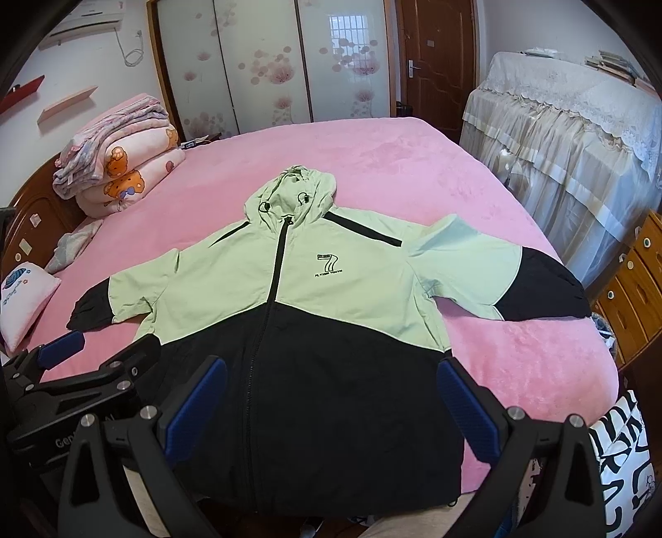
How far off is the surface at (314, 149) from whoever took this picture in m? Reply in plain English.
Approximately 0.970m.

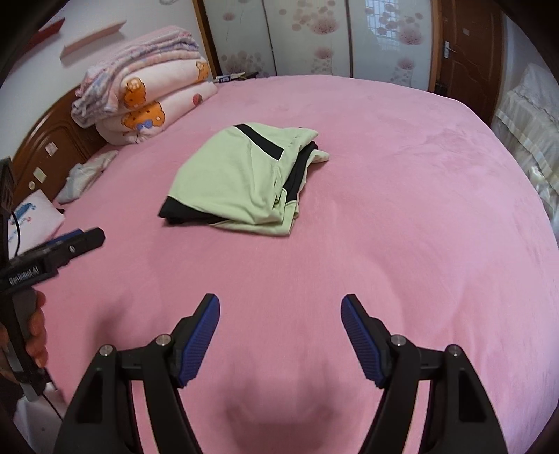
How far off is the surface at (105, 258) from whoever took this picture in m? Reply in plain English.
Approximately 0.362m.

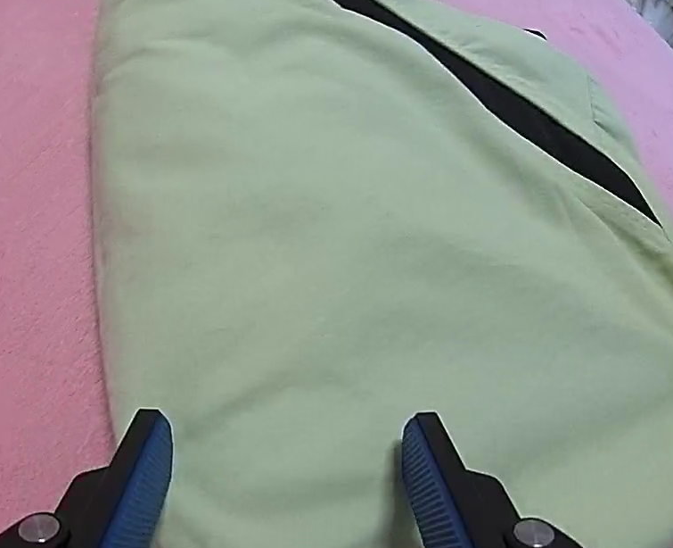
How far off is the surface at (91, 178) from whoever took this picture in m? Reply in plain English.
Approximately 0.182m.

